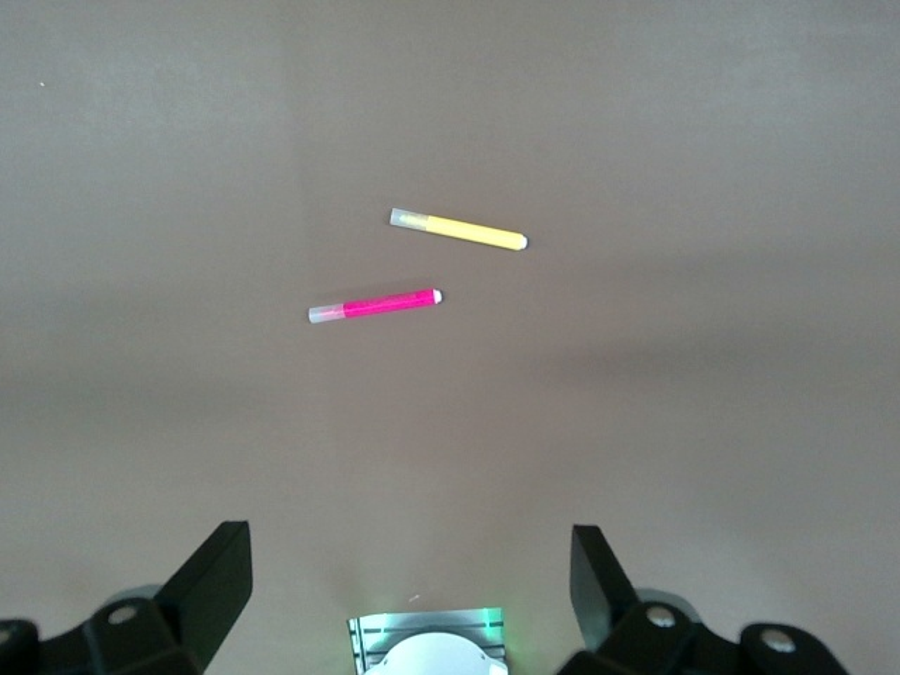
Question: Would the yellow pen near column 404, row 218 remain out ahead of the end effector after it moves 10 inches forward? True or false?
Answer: True.

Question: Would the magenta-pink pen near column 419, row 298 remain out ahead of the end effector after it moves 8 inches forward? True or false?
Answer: True.

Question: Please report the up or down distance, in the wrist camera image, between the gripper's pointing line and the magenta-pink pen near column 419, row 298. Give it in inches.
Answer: 2.2 inches up.

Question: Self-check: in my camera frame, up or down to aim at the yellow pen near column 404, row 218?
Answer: Up.

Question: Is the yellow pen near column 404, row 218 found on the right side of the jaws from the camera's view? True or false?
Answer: False.

